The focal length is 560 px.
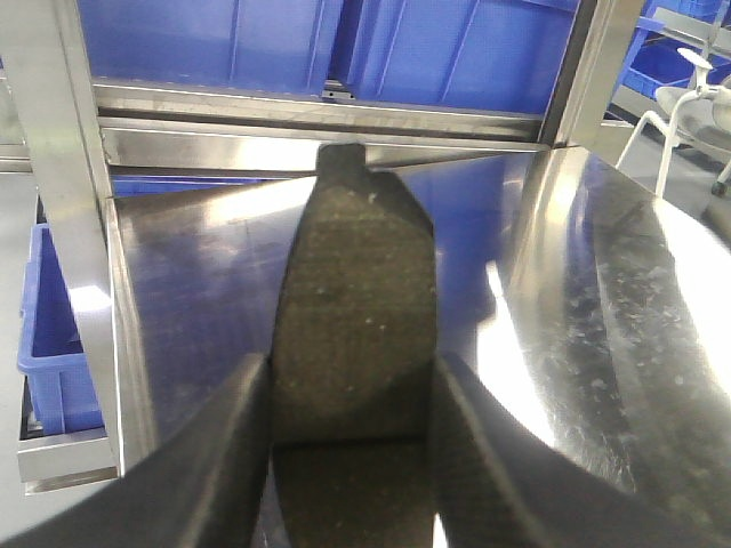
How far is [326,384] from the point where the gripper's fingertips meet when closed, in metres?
0.010

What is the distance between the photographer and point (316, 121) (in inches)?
26.54

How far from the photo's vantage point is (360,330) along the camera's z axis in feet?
0.370

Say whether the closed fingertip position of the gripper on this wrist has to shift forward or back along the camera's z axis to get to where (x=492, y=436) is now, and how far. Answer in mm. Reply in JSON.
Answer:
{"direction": "back", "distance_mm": 37}

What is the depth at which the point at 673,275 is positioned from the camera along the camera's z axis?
54.9cm

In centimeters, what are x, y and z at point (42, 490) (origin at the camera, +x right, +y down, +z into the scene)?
(-48.1, 37.6, 88.4)

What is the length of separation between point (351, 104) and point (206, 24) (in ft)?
0.625

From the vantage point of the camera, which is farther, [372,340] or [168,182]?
[168,182]

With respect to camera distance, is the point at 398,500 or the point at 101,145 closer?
the point at 398,500

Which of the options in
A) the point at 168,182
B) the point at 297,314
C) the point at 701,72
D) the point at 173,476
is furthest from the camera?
the point at 701,72

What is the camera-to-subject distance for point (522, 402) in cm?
40.2

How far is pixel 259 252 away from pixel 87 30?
0.330 m

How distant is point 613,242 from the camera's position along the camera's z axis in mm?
591

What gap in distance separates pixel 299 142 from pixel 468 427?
1.885 feet

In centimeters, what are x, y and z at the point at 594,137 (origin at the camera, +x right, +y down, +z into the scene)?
(34.0, -15.7, 79.6)

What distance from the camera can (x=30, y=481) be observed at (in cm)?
86.4

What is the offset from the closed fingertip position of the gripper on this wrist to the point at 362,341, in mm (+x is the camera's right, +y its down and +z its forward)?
(2, -11, -7)

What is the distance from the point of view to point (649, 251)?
0.583m

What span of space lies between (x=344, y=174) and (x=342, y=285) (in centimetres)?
2.4

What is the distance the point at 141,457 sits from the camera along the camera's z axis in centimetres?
34.3

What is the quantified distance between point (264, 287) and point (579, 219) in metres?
0.362

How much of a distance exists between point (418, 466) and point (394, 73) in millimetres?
679

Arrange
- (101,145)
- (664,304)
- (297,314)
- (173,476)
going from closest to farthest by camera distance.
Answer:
(173,476)
(297,314)
(664,304)
(101,145)

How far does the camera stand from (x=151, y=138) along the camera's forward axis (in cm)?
57.3

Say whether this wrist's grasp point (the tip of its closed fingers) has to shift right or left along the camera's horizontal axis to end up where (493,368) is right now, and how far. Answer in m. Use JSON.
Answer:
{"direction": "right", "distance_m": 0.107}

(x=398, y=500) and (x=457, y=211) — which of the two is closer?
(x=398, y=500)

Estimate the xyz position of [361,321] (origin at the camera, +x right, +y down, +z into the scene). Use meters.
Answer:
(0.002, 0.014, 0.113)
